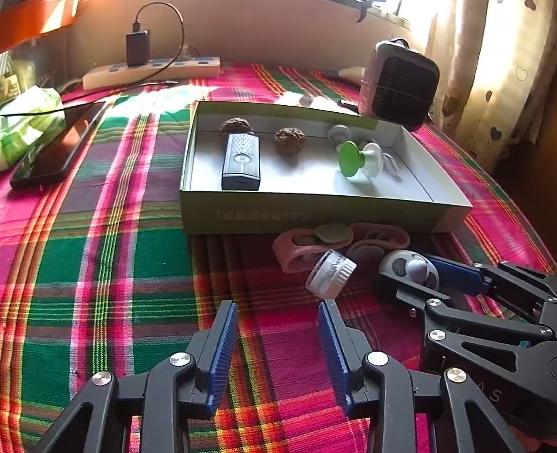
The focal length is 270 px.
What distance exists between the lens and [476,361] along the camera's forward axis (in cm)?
6.7

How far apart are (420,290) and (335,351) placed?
0.07 meters

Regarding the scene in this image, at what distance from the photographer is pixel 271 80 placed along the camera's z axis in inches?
17.54

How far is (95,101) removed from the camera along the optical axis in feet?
0.88

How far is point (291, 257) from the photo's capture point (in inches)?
5.85

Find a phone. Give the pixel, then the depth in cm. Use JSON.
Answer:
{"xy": [55, 147], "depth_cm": 20.6}

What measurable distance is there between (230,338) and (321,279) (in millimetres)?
60

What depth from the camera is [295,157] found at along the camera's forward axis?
9.86 inches

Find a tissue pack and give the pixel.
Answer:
(16, 130)

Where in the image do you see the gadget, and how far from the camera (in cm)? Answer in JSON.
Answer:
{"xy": [407, 267], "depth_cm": 15.5}

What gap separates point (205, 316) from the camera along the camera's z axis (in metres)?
0.13

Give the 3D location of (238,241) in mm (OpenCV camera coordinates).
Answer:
(-26, 10, 172)

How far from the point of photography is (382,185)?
248 millimetres

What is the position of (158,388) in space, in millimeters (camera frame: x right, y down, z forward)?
(-34, 45, 60)

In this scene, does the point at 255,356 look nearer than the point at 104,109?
Yes

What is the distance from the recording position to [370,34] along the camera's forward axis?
1.753ft

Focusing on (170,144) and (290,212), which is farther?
(170,144)

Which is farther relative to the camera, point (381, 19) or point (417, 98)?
point (381, 19)

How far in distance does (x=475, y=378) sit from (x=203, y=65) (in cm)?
50.3

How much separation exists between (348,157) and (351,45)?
522 mm
